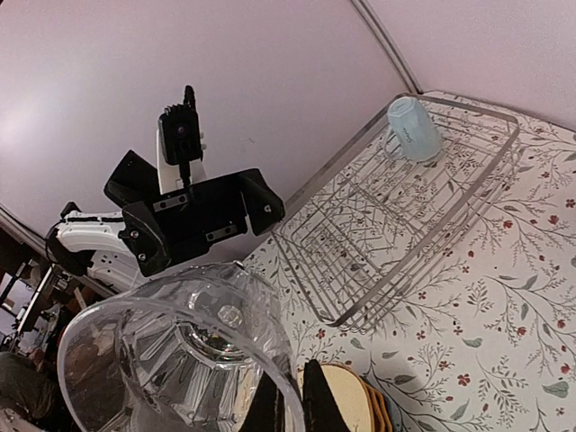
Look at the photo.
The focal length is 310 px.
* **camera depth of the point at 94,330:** 0.08 m
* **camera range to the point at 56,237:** 0.43 m
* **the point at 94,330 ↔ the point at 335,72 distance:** 0.76 m
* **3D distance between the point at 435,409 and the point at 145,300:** 0.38 m
